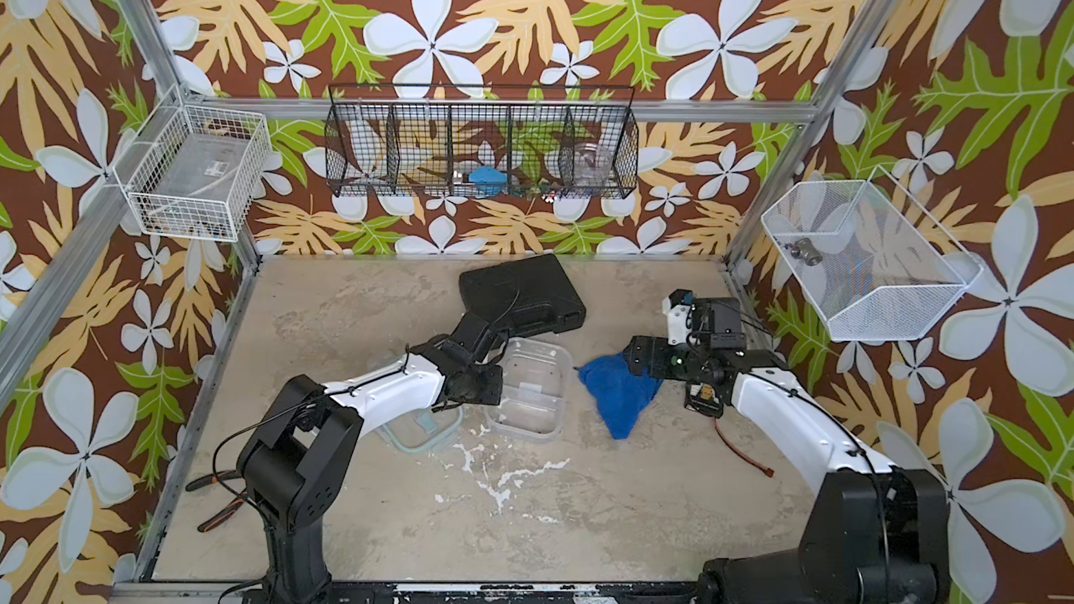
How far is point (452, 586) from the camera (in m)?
0.79
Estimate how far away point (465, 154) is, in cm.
100.7
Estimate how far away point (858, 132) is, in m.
0.87
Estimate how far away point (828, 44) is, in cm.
87.5
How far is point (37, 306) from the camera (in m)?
0.61
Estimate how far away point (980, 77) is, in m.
0.66
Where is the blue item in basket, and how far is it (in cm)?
(490, 181), 95.8 cm
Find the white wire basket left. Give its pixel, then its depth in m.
(196, 172), 0.866 m
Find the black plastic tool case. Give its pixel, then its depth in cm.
(537, 295), 109.0 cm
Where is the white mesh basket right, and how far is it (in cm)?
(873, 263), 82.9 cm
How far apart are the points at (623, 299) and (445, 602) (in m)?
0.72
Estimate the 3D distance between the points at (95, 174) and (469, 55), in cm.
61.9
